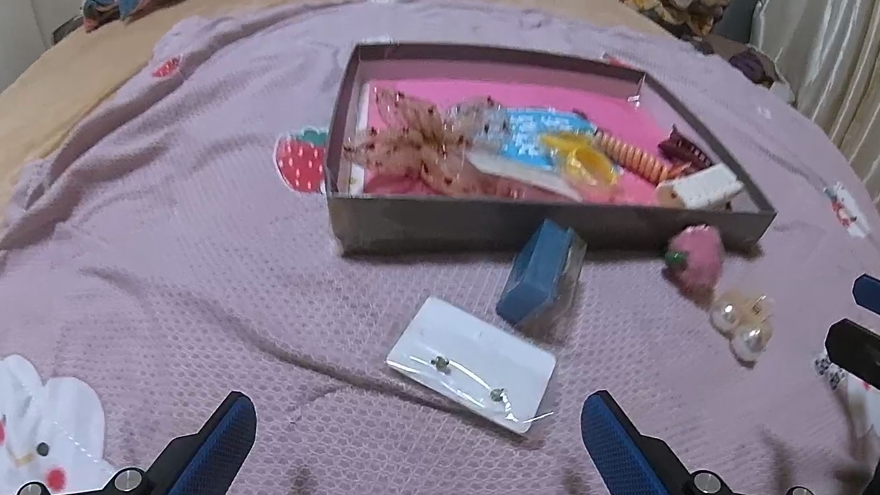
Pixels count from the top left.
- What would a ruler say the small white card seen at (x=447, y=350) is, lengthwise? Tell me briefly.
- 6.3 centimetres or so.
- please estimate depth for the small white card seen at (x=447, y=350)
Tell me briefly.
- 16.5 centimetres, roughly.
